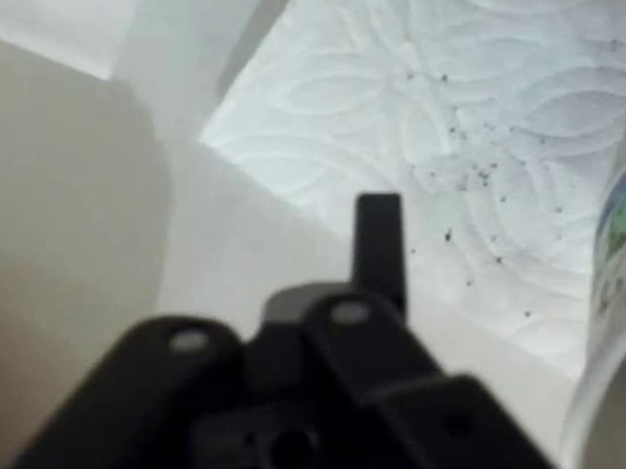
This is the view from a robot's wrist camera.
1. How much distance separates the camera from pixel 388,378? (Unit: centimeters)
11.1 cm
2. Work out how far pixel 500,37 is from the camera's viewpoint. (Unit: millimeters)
233 mm
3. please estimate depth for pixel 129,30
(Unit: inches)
8.8 in
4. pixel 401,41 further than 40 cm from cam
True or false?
False
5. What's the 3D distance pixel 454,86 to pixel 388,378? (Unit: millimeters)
139 mm
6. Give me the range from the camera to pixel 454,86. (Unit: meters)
0.238 m
